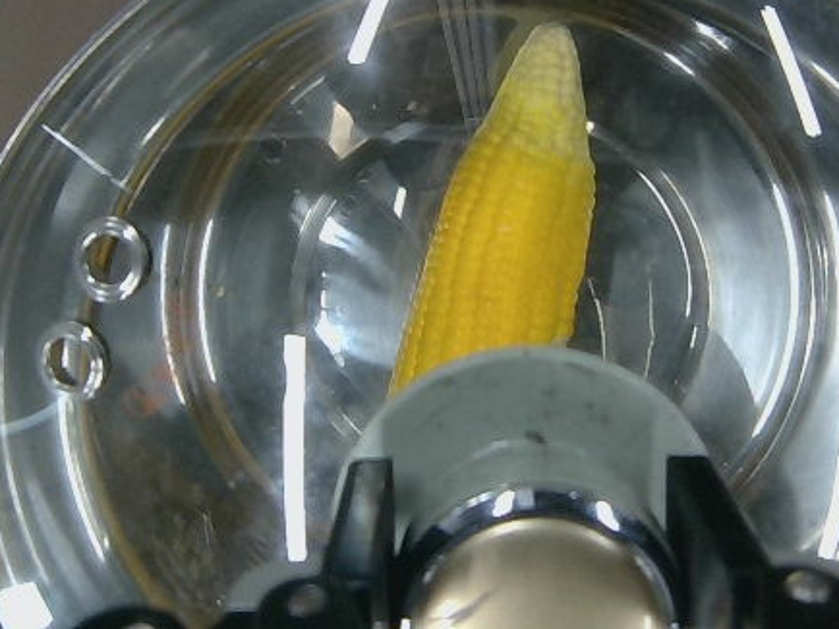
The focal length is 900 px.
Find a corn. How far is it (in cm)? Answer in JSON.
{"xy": [507, 248], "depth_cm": 23.6}
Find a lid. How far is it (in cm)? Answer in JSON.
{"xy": [826, 258], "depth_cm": 25.5}
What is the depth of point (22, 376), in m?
0.199
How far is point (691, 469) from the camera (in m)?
0.146
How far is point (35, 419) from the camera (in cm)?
20.2
